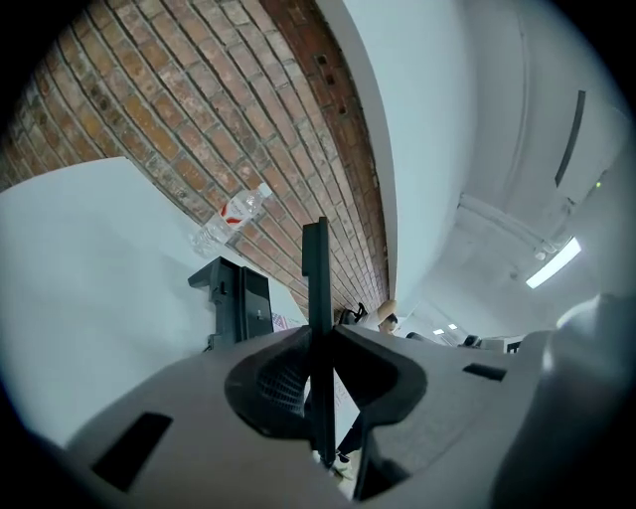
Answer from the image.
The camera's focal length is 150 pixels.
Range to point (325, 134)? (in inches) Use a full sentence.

The estimated depth of point (325, 134) from the camera is 17.8in.

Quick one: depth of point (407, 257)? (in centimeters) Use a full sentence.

In camera coordinates, point (407, 257) has a depth of 122.2cm.

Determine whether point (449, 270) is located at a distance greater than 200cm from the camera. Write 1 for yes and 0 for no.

1

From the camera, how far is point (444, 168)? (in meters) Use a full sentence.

Point (444, 168) sits 0.784m from the camera.

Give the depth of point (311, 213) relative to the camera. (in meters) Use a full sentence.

Point (311, 213) lies at roughly 0.609m from the camera.

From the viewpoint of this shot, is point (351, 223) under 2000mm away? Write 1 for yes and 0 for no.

1

